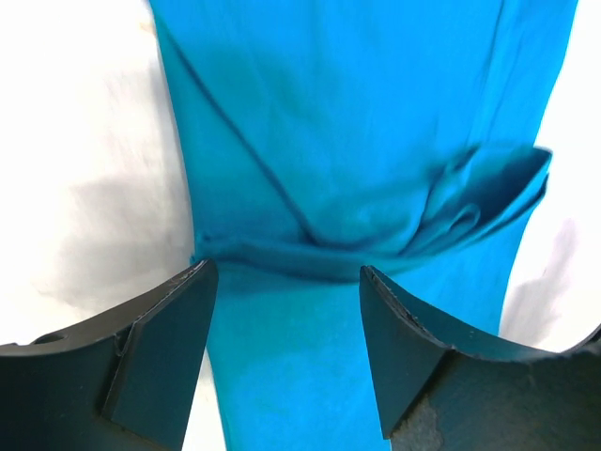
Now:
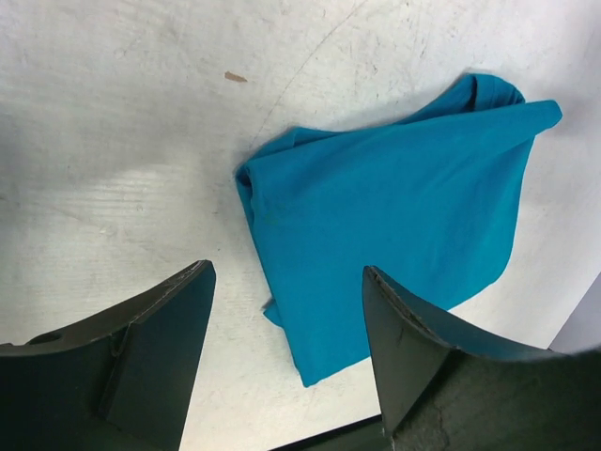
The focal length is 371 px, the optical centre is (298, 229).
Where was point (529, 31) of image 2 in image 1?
out of view
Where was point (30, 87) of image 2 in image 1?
out of view
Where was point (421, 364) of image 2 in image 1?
on the gripper
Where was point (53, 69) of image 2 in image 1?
out of view
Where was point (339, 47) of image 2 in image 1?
out of view
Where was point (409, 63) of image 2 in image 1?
out of view
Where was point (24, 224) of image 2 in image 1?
out of view
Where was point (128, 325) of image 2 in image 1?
on the gripper
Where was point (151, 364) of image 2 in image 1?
on the gripper
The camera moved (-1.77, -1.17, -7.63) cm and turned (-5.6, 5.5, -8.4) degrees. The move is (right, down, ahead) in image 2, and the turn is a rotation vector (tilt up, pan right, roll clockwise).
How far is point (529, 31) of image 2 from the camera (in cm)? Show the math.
In image 1: out of view, so can't triangulate
Estimated depth ≈ 27.3 cm
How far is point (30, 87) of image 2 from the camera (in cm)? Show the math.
In image 1: out of view, so can't triangulate
Estimated depth ≈ 15.2 cm
